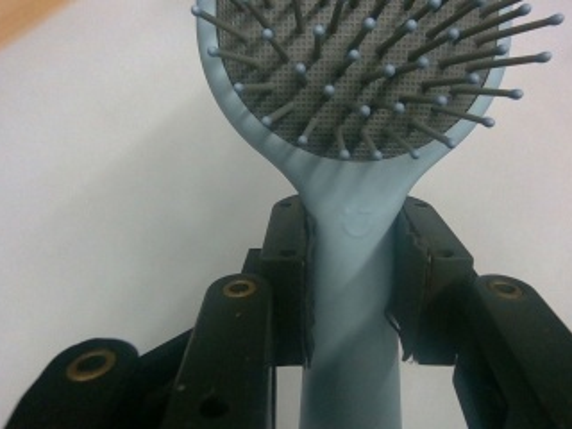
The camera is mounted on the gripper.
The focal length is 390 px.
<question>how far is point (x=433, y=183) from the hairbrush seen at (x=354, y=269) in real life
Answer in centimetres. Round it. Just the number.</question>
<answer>17</answer>
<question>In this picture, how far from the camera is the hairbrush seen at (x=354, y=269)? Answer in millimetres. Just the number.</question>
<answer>88</answer>
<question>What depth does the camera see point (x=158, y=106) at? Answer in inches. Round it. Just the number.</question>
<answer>11</answer>
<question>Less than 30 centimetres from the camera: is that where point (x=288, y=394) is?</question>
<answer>Yes</answer>
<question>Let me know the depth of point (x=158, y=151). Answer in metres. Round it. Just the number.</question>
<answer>0.25</answer>
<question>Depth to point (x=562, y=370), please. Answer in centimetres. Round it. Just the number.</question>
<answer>5</answer>
